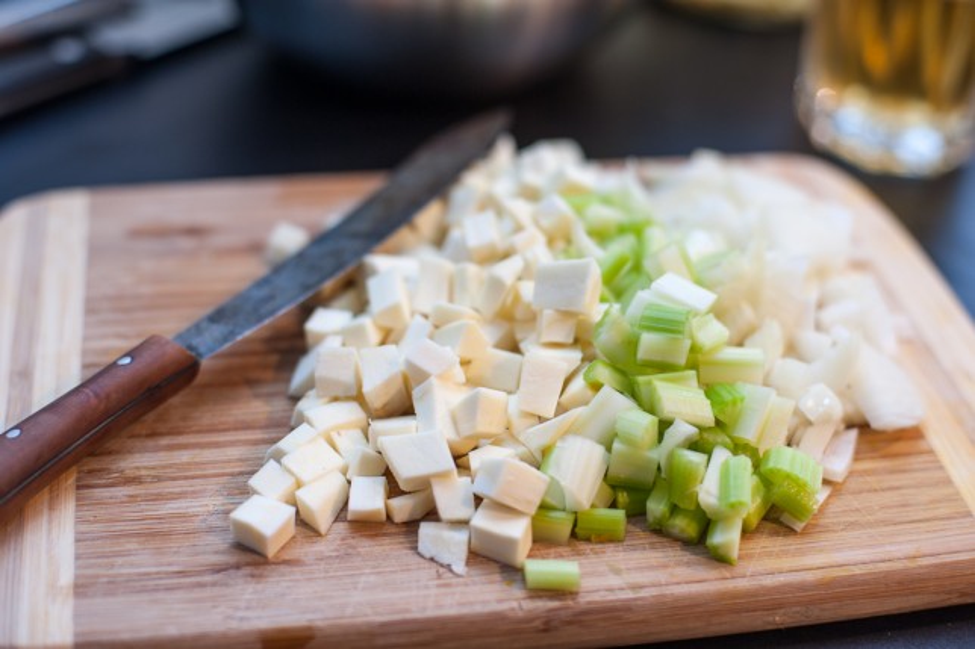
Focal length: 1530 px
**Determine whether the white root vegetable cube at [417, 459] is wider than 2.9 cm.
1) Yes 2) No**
2

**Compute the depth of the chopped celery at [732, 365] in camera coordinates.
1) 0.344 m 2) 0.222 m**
1

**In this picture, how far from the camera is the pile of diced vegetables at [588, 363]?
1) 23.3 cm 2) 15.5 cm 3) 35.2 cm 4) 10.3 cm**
3

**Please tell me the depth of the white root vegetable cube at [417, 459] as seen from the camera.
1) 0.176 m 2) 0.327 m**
2

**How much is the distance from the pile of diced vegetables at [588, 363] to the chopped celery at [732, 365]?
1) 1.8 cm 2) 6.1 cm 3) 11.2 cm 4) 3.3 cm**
4

